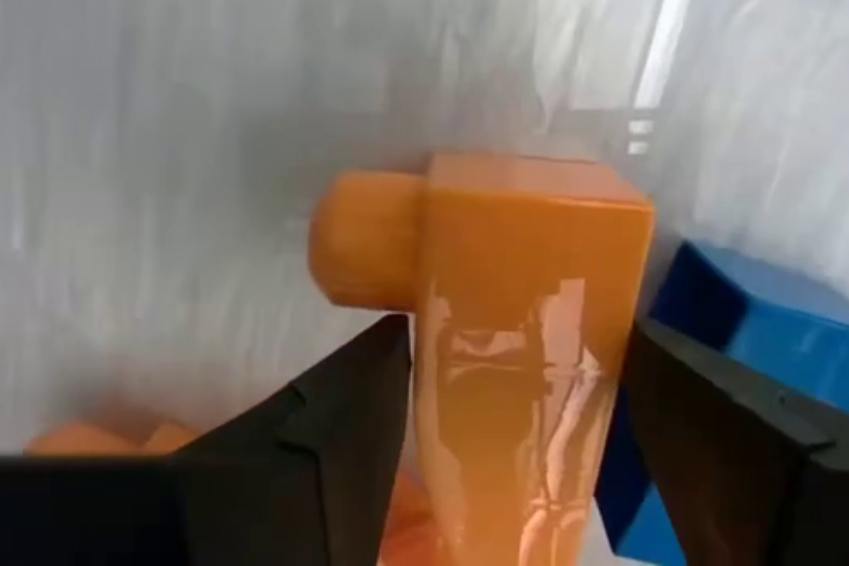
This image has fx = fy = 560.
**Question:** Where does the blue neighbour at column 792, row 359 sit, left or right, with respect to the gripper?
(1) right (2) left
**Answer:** (1) right

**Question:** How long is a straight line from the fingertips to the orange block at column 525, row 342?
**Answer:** 1.5cm

